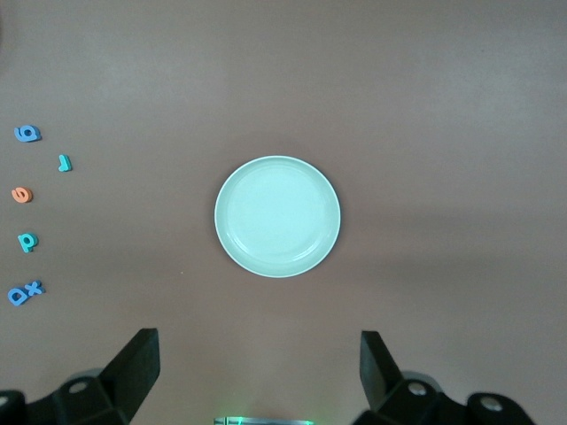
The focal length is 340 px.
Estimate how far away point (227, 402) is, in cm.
65.3
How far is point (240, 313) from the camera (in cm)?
60.8
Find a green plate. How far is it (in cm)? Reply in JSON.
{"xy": [276, 208], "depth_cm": 55.5}
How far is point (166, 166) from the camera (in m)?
0.55
